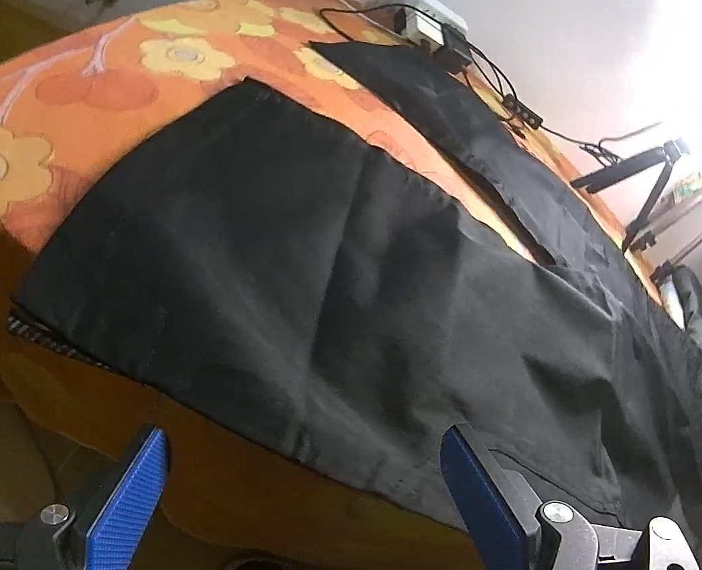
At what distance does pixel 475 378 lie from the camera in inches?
6.46

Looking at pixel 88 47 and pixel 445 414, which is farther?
pixel 88 47

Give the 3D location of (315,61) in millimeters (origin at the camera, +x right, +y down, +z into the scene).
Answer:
(-23, -176, 288)

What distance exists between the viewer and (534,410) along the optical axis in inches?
6.94

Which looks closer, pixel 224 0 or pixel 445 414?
pixel 445 414

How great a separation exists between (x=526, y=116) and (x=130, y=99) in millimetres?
537

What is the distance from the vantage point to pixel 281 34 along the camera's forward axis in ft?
0.98

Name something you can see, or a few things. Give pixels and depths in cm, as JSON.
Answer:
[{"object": "white power strip", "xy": [441, 11], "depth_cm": 45.0}, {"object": "orange flowered bedspread", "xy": [59, 95], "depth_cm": 14.8}]

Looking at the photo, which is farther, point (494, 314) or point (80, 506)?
point (494, 314)

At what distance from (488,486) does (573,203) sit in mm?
427

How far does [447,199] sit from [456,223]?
21mm

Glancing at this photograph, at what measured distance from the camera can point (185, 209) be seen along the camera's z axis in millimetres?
141

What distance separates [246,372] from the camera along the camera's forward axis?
114 millimetres

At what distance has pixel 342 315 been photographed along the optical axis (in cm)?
14.7

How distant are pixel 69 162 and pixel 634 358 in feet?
1.13

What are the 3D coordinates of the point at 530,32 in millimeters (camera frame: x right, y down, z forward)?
(277, -378, 487)

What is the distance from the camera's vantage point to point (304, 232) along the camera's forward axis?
165mm

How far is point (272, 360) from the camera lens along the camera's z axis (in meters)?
0.12
